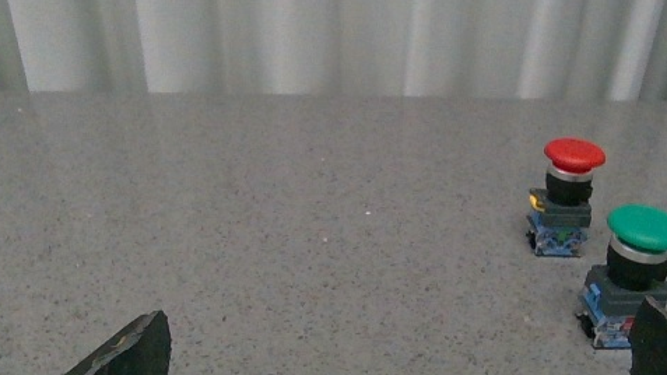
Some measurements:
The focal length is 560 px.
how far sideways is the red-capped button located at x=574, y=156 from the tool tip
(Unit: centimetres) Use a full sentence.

Taken left-right from the claw, the red-capped button located at x=574, y=156 is located 14.0 cm to the right.

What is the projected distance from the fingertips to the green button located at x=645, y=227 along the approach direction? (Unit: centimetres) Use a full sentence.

In the pointing direction, the distance still to close between the jaws and the green button located at x=645, y=227 is 15.9 cm.

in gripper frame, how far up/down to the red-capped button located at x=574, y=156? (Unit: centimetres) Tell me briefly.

It's 7.9 cm down.

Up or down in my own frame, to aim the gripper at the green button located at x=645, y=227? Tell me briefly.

Shift down.

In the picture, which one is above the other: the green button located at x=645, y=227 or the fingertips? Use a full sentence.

The green button located at x=645, y=227 appears above the fingertips in the picture.

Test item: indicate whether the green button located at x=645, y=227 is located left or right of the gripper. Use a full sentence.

The lateral correction needed for the green button located at x=645, y=227 is to the right.

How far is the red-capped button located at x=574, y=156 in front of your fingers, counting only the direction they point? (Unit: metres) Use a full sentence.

The axial distance from the jaws to the red-capped button located at x=574, y=156 is 0.244 m.

